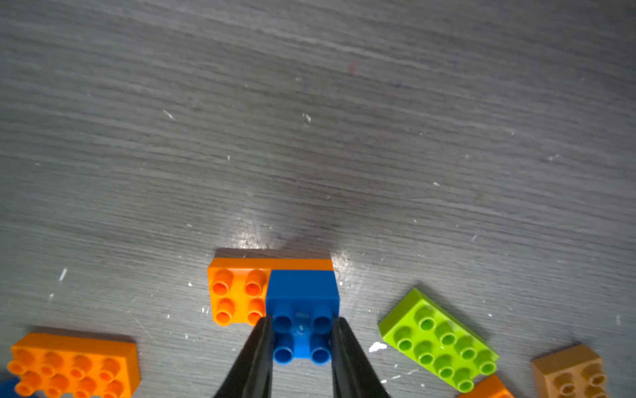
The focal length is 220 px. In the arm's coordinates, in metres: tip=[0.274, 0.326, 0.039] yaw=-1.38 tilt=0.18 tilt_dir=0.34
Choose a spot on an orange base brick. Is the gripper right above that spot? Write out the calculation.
Orange base brick: at (238, 296)
Where the gripper would land: (310, 327)
Offset right in the picture: about -0.038 m
Offset up in the picture: about 0.000 m
Picture right, in the arm's axes = (cos(yaw), sin(yaw)) = (cos(-1.38), sin(-1.38)) = (0.190, -0.982)
Picture up, in the arm's axes = (-sin(yaw), cos(yaw)) = (0.982, 0.190)
Move = offset right * picture right + offset up * picture up = -0.038 * (0.190, -0.982) + 0.000 * (0.982, 0.190) = (-0.007, 0.037) m
Goal = tip + move = (0.274, 0.326) + (-0.007, 0.037) = (0.267, 0.363) m
Distance to move = sqrt((-0.007)^2 + 0.037^2) = 0.038 m
Lined up (within 0.02 m)? 0.038 >= 0.02, so no
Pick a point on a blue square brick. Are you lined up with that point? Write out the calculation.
Blue square brick: at (302, 292)
Where the gripper would land: (310, 327)
Offset right in the picture: about -0.004 m
Offset up in the picture: about 0.013 m
Picture right, in the arm's axes = (cos(yaw), sin(yaw)) = (cos(-1.38), sin(-1.38)) = (0.190, -0.982)
Picture up, in the arm's axes = (-sin(yaw), cos(yaw)) = (0.982, 0.190)
Move = offset right * picture right + offset up * picture up = -0.004 * (0.190, -0.982) + 0.013 * (0.982, 0.190) = (0.012, 0.006) m
Goal = tip + move = (0.274, 0.326) + (0.012, 0.006) = (0.286, 0.332) m
Distance to move = sqrt(0.012^2 + 0.006^2) = 0.013 m
Lined up (within 0.02 m)? 0.013 < 0.02, so yes
